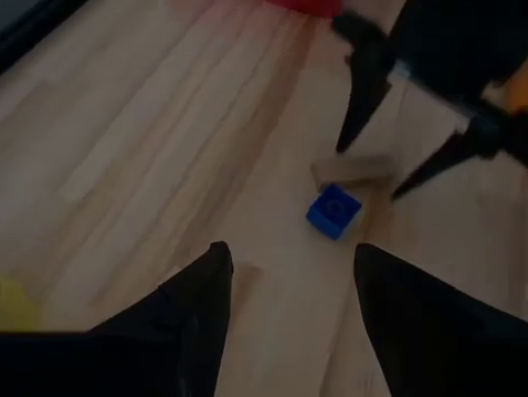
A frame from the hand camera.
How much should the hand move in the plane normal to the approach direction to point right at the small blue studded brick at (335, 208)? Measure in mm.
46 millimetres right and 50 millimetres down
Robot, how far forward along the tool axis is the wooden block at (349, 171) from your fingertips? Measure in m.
0.227 metres
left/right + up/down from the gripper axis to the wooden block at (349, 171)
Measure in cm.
6.7 centimetres right and 3.3 centimetres down
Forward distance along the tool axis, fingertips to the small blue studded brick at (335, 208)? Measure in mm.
178 millimetres
